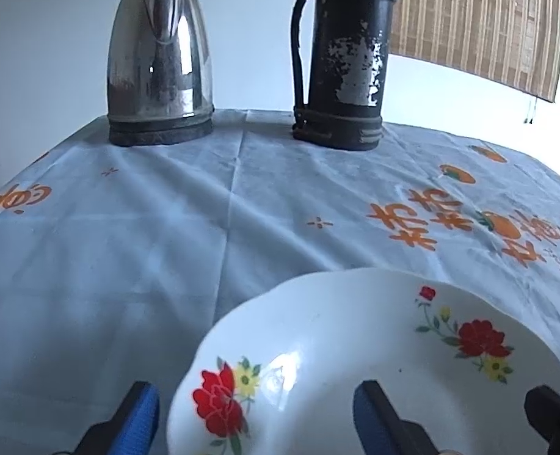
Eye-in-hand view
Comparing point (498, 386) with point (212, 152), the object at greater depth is point (212, 152).
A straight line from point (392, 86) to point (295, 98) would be 140.0 centimetres long.
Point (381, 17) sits 43.2 centimetres from the camera.
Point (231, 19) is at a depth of 152.1 centimetres.
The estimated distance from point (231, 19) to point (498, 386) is 175.1 centimetres.
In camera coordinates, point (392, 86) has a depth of 170.5 centimetres.
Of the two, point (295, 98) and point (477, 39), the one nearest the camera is point (295, 98).
